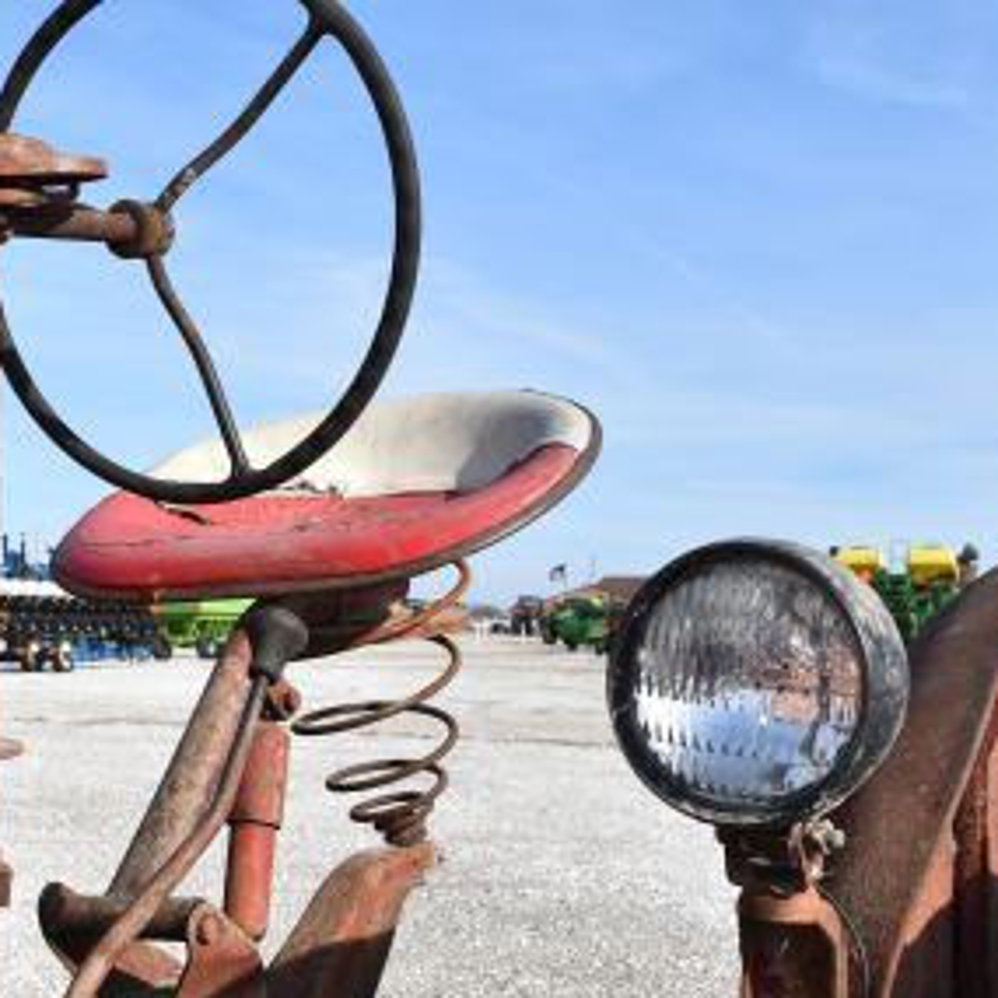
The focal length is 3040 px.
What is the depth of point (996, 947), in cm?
201.7
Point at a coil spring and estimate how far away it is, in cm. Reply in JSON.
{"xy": [362, 716], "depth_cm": 240.9}
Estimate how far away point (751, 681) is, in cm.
166.3
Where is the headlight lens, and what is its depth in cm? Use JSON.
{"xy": [758, 684], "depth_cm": 166.2}
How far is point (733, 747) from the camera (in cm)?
167.2
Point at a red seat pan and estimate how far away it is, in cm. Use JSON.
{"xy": [344, 502], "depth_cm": 228.8}
